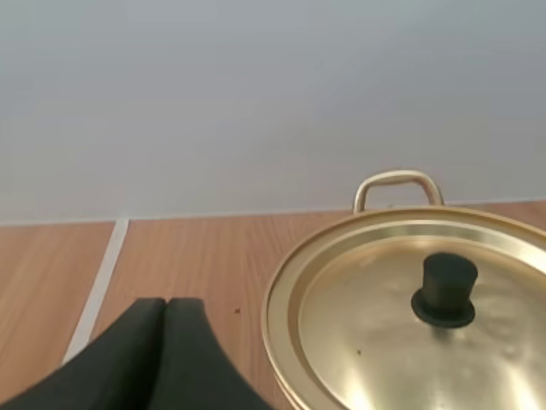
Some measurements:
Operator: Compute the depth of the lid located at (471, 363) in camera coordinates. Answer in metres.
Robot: About 0.238 m
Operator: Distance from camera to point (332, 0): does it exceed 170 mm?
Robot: Yes
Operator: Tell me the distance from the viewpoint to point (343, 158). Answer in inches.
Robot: About 17.7 in
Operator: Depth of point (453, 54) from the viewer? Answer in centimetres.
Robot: About 40.3 cm
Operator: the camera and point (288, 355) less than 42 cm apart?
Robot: Yes
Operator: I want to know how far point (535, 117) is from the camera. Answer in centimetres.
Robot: About 43.1 cm
